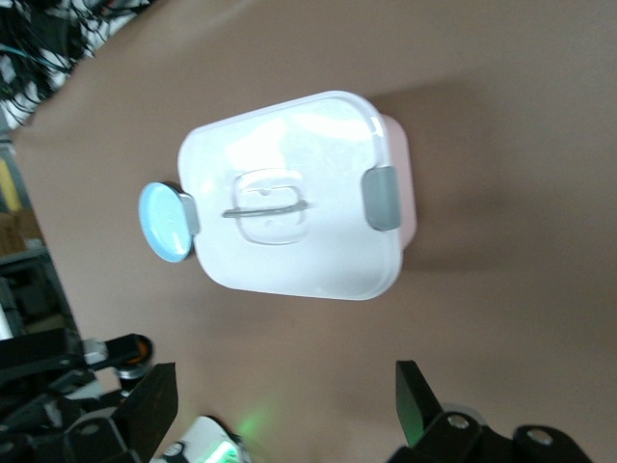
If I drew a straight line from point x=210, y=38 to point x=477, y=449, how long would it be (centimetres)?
Straight line: 72.0 centimetres.
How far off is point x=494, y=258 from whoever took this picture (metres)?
Roughly 0.485 metres.
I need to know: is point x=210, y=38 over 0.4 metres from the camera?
Yes.
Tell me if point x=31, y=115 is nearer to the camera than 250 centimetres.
Yes.
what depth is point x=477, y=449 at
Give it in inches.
About 3.7 inches.
